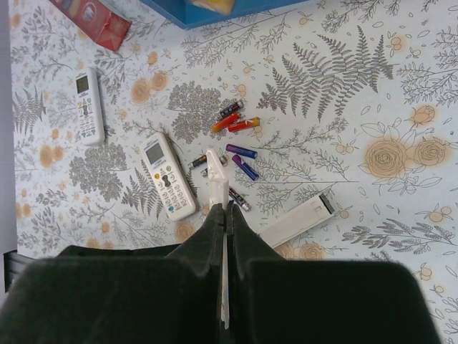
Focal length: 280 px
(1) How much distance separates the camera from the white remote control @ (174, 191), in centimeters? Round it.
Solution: ~41 cm.
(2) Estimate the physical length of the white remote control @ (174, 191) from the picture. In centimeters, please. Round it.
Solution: ~13 cm.
